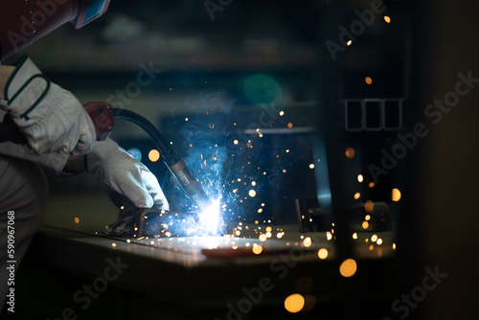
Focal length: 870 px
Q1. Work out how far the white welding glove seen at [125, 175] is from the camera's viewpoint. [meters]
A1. Approximately 1.53 m

